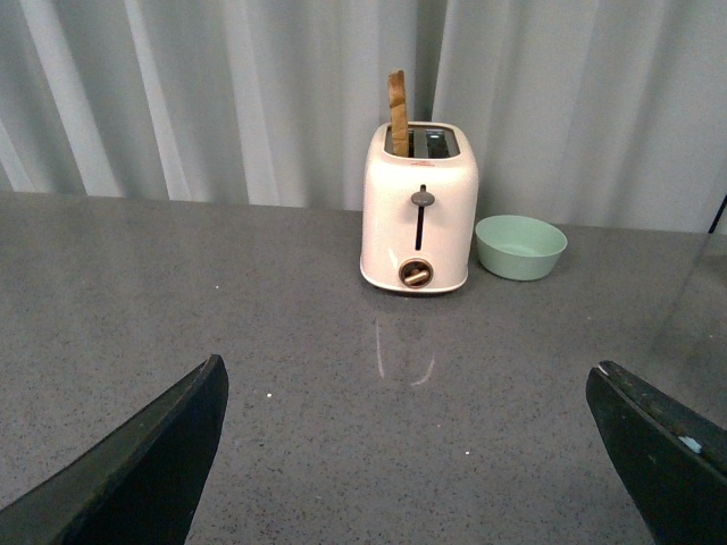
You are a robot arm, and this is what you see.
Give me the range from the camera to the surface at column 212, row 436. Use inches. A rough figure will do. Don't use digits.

Four inches

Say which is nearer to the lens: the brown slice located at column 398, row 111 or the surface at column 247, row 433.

The surface at column 247, row 433

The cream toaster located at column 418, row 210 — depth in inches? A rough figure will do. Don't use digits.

Nineteen inches

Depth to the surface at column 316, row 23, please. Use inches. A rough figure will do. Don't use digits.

Twenty-five inches

